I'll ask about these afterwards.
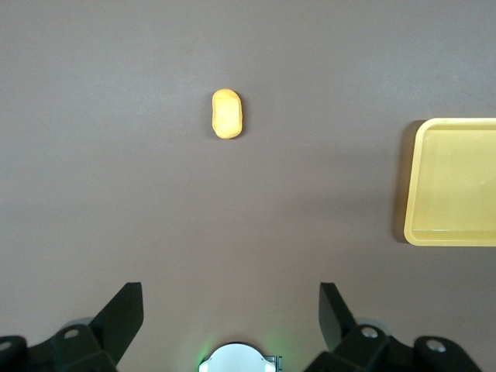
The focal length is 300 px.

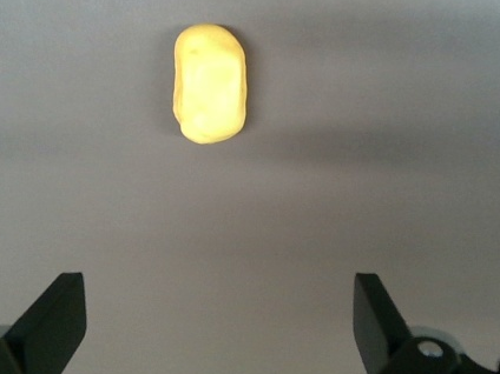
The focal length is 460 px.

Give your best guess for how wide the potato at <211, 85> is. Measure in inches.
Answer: 2.0 inches
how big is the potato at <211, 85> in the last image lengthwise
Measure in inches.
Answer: 3.5 inches
